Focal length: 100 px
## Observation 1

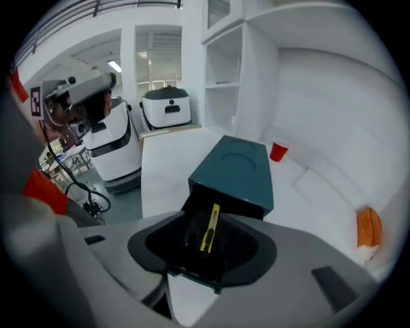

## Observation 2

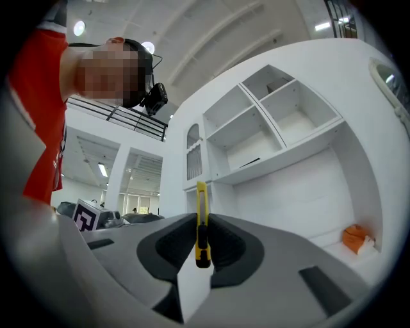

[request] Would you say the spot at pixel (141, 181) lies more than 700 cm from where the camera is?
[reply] nope
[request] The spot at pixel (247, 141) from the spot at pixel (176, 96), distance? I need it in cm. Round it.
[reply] 359 cm
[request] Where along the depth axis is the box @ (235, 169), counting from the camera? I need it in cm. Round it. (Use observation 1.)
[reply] 19 cm
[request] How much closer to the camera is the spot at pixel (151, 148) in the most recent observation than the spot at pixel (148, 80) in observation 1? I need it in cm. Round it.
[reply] 160 cm
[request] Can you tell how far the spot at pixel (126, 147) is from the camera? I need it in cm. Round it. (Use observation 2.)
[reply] 151 cm
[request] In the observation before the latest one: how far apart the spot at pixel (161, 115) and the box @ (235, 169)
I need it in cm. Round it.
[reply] 98 cm
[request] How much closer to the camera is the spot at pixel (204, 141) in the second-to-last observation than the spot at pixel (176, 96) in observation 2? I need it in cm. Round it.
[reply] 263 cm
